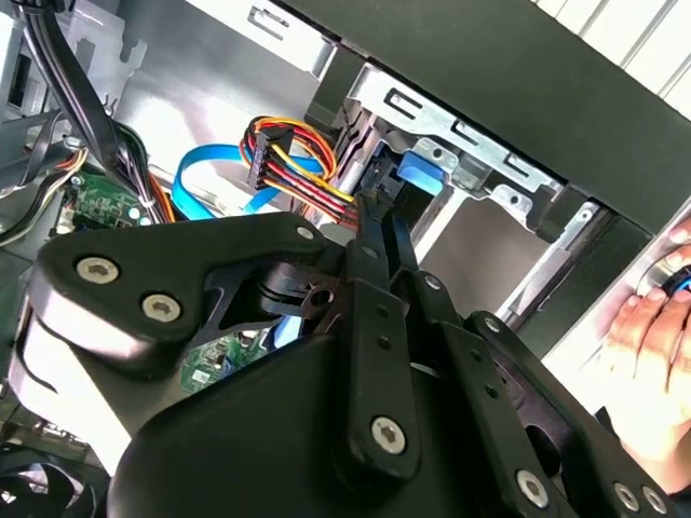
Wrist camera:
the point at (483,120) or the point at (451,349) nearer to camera Out of the point at (483,120) and the point at (451,349), closest to the camera is the point at (451,349).
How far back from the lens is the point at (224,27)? The distance from the camera to the point at (224,27) is 10.7 inches.
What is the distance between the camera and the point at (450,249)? From the viewpoint of this photo, the point at (450,249) is 11.2 inches away.
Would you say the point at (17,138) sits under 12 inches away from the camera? yes
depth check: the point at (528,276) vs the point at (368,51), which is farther Of the two, the point at (528,276) and the point at (368,51), the farther is the point at (528,276).
